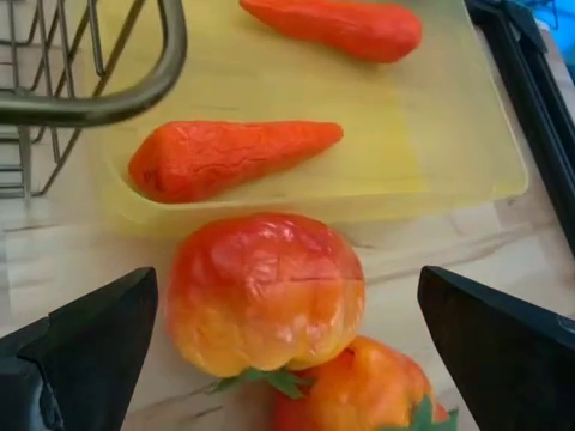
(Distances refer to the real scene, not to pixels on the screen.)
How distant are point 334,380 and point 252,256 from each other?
0.202 ft

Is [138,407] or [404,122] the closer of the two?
[138,407]

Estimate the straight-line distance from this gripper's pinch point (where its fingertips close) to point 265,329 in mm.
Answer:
24

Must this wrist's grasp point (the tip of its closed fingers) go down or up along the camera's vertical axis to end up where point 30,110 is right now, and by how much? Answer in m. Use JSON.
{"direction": "up", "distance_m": 0.036}

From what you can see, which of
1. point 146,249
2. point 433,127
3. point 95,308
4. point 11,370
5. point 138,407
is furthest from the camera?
point 433,127

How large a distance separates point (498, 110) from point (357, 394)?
0.713ft

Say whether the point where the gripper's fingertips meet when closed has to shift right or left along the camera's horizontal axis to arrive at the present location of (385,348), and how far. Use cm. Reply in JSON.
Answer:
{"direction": "right", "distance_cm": 4.2}

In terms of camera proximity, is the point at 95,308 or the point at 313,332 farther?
the point at 313,332

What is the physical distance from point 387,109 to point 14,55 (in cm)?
25.4

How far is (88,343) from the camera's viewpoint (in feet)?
0.222

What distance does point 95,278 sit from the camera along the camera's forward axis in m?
0.164

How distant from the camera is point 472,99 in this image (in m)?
0.286

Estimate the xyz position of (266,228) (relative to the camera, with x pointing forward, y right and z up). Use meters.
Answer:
(0.143, -0.008, -0.005)

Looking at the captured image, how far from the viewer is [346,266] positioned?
0.152 metres

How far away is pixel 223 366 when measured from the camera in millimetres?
135

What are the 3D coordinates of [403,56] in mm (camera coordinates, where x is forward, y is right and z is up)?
(310, 89, 123)

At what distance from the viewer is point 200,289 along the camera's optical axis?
0.130m

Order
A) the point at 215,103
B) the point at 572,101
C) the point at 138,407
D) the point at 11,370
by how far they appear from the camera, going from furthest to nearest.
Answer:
the point at 572,101
the point at 215,103
the point at 138,407
the point at 11,370

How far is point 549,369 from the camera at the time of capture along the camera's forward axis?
69 millimetres

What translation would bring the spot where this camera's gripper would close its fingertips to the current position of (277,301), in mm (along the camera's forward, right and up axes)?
(18, -4, -8)

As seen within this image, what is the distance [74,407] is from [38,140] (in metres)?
0.145

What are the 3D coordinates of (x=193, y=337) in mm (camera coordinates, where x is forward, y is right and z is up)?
(133, -33, -43)

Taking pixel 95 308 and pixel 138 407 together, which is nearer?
pixel 95 308

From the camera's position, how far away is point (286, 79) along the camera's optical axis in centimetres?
26.6

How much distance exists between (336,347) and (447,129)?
22.1 cm

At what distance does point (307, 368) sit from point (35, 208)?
13.3 centimetres

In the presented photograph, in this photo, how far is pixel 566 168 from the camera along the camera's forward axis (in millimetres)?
423
